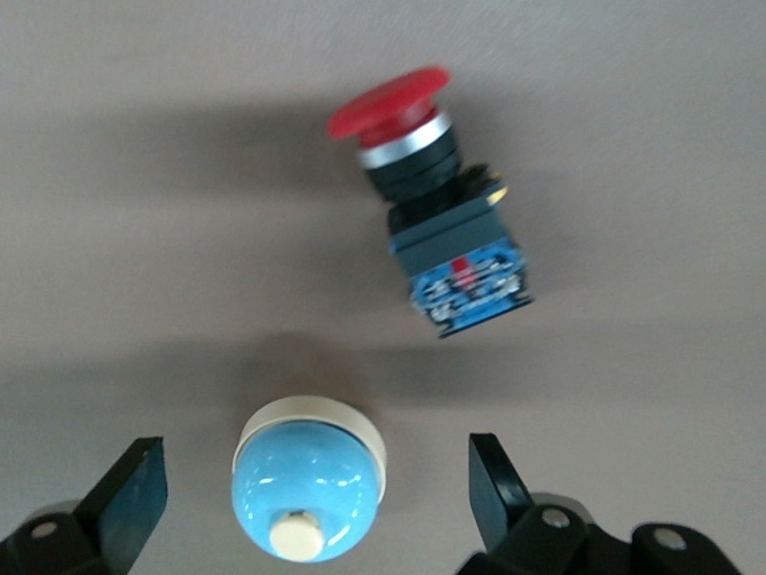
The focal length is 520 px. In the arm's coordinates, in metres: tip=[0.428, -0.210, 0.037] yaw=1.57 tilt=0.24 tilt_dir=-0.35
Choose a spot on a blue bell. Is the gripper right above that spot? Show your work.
Blue bell: pixel (310, 480)
Going straight down, the gripper lands at: (331, 366)
Offset right in the picture: about -0.005 m
Offset up in the picture: about -0.028 m
Picture right, in the arm's axes = (cos(yaw), sin(yaw)) = (cos(1.57), sin(1.57)) = (0.001, 1.000)
Picture up, in the arm's axes = (-sin(yaw), cos(yaw)) = (-1.000, 0.001)
Move = offset right * picture right + offset up * picture up = -0.005 * (0.001, 1.000) + (-0.028) * (-1.000, 0.001) = (0.028, -0.005) m
New position = tip + move = (0.428, -0.210) + (0.028, -0.005) = (0.456, -0.215) m
Distance to move = sqrt(0.028^2 + (-0.005)^2) = 0.028 m
Lined up (within 0.02 m)? 0.028 >= 0.02, so no
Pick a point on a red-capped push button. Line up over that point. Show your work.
Red-capped push button: pixel (443, 219)
Going straight down, the gripper lands at: (331, 366)
Offset right in the picture: about 0.038 m
Offset up in the picture: about 0.069 m
Picture right, in the arm's axes = (cos(yaw), sin(yaw)) = (cos(1.57), sin(1.57)) = (0.001, 1.000)
Picture up, in the arm's axes = (-sin(yaw), cos(yaw)) = (-1.000, 0.001)
Move = offset right * picture right + offset up * picture up = 0.038 * (0.001, 1.000) + 0.069 * (-1.000, 0.001) = (-0.069, 0.038) m
New position = tip + move = (0.428, -0.210) + (-0.069, 0.038) = (0.359, -0.172) m
Distance to move = sqrt((-0.069)^2 + 0.038^2) = 0.079 m
Already lined up (within 0.02 m)? 0.079 >= 0.02, so no
